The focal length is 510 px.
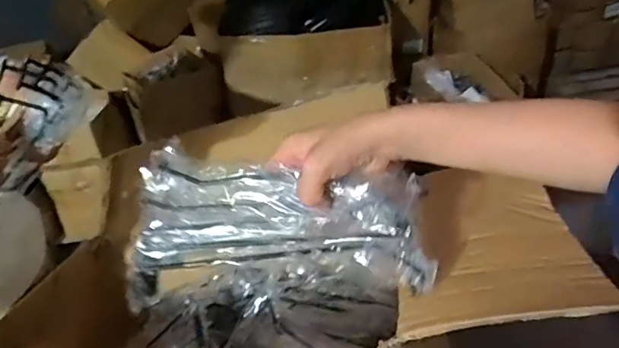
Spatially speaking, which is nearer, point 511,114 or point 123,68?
point 511,114

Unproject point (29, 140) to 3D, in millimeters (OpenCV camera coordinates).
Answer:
(-334, -39, 603)

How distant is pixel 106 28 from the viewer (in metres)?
1.955

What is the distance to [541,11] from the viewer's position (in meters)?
2.240

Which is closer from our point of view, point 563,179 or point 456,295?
point 563,179

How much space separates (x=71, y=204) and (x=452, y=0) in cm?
172.2

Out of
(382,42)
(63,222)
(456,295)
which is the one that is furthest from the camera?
(63,222)

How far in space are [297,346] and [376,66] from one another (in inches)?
47.96

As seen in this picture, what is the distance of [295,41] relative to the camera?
1.578 meters

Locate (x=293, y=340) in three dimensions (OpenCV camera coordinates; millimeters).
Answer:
(-23, 232, 707)

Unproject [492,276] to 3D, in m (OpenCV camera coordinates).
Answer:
(0.186, 0.105, 0.515)

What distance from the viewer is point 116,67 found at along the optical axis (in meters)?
1.989

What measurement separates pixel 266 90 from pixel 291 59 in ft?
0.478

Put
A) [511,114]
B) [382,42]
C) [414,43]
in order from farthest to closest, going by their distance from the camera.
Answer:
[414,43] → [382,42] → [511,114]

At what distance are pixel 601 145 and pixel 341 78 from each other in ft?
4.244

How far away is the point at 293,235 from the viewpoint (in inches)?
17.92

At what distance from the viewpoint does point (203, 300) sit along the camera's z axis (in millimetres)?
867

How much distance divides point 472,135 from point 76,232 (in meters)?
1.874

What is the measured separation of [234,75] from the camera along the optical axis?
1679 millimetres

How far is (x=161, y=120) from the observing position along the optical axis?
6.101 ft

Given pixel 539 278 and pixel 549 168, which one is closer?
pixel 549 168

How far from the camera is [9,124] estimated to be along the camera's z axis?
615 millimetres

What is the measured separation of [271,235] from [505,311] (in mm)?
216
